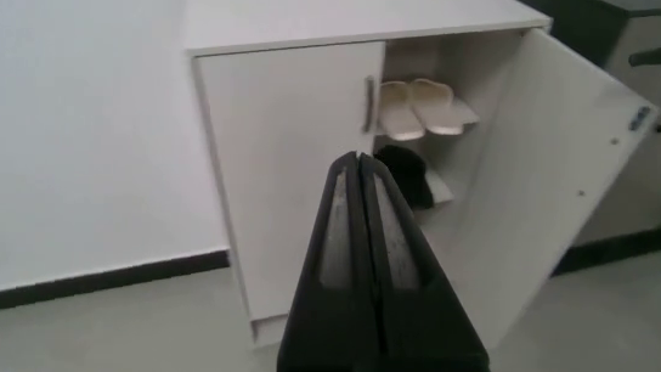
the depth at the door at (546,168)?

71.6 centimetres.

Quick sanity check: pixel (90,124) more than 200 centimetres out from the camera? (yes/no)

No.

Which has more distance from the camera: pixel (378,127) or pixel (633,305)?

Pixel (633,305).

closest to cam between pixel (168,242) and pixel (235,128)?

Pixel (235,128).

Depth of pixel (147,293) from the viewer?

118.4 centimetres.

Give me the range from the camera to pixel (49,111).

80.9 centimetres.

